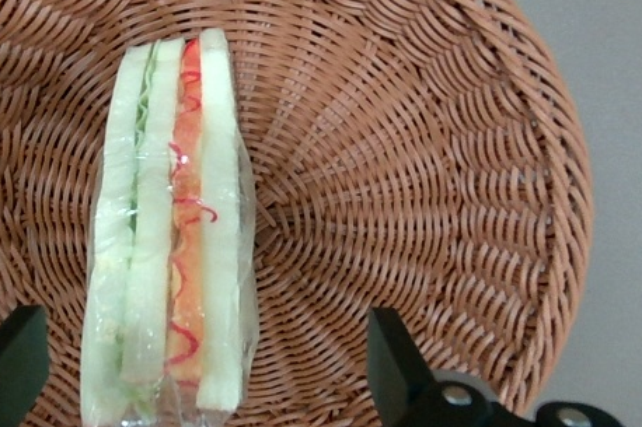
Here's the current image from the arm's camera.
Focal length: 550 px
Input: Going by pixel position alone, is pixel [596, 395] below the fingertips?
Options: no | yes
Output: yes
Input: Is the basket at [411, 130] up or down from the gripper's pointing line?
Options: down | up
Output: up
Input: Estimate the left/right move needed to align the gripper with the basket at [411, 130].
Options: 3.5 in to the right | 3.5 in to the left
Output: 3.5 in to the right
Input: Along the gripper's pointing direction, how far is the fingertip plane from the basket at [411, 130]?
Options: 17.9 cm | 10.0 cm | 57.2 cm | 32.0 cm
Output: 10.0 cm
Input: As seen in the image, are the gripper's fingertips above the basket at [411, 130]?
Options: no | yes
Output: no
